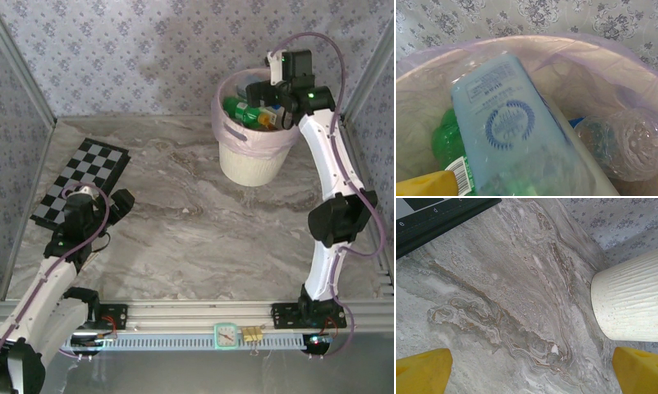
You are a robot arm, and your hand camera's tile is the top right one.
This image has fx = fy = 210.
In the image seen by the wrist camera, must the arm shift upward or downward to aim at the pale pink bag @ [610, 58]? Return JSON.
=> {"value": "up"}
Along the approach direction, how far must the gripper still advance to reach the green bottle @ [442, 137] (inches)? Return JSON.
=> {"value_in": 3.0}
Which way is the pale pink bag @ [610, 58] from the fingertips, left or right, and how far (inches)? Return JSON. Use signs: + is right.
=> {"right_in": 1.7}
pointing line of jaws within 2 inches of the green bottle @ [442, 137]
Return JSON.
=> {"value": false}
